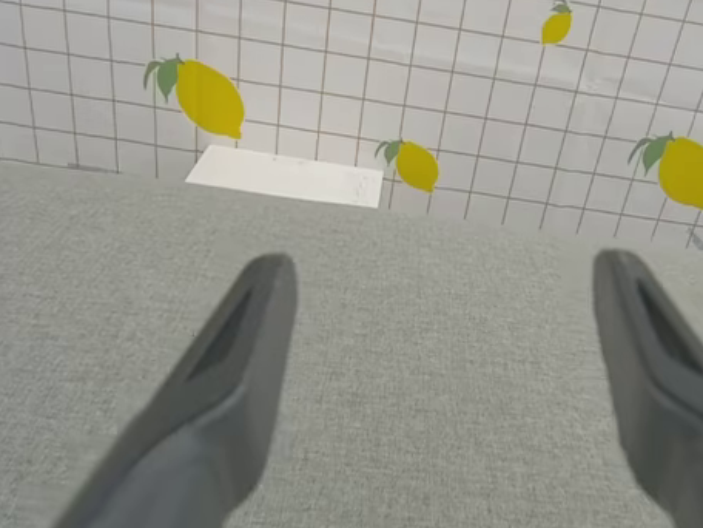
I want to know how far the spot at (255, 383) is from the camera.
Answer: About 3.4 in.
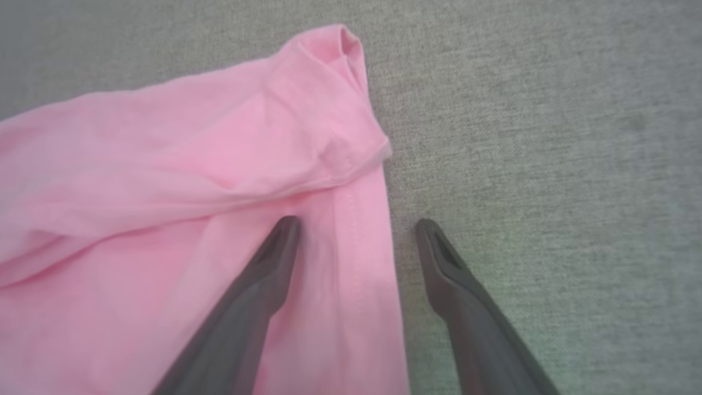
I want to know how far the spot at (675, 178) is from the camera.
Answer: About 3.3 in.
